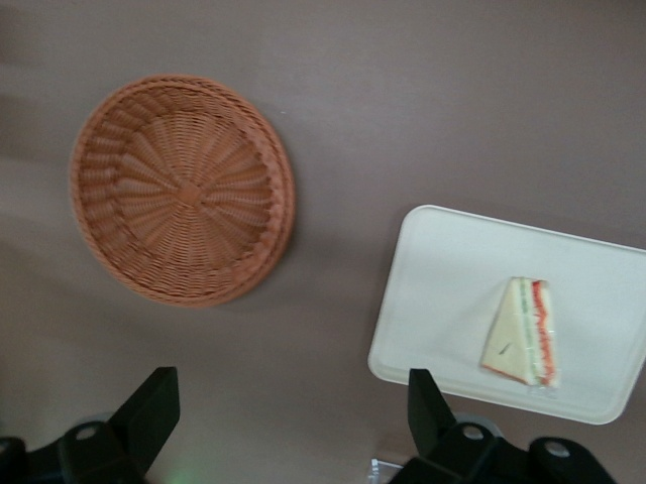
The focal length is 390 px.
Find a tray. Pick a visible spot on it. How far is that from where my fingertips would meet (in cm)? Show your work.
Where the fingertips would meet: at (296, 372), depth ≈ 16.3 cm
Tray: at (444, 292), depth ≈ 55.4 cm
Ahead = object depth - fingertip depth = 55.4 - 16.3 = 39.1 cm
Right of the fingertips ≈ 18.0 cm
Down from the fingertips ≈ 1.2 cm
Total distance = √(ahead² + right² + down²) = √(39.1² + 18.0² + 1.2²) = 43.1 cm
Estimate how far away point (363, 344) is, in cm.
57.9
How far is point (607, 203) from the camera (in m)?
0.52
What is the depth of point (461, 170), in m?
0.52
